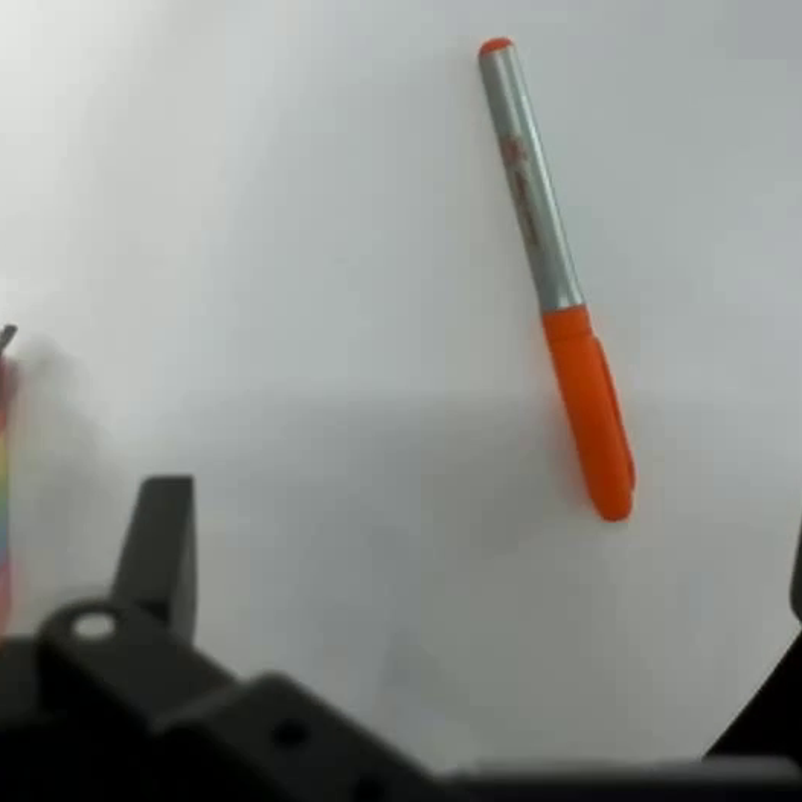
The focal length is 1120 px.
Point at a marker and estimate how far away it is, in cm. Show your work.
Location: (583, 371)
Edge pixels: (492, 39), (622, 518)
Size in pixels = sqrt((622 - 492)^2 + (518 - 39)^2) = 496 px
Real size ≈ 14.1 cm
Depth = focal length * real size / size in pixels = 1120 * 14.1 / 496 = 31.8 cm
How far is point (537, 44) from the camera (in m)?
0.312
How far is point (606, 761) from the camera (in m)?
0.341
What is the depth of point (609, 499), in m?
0.325
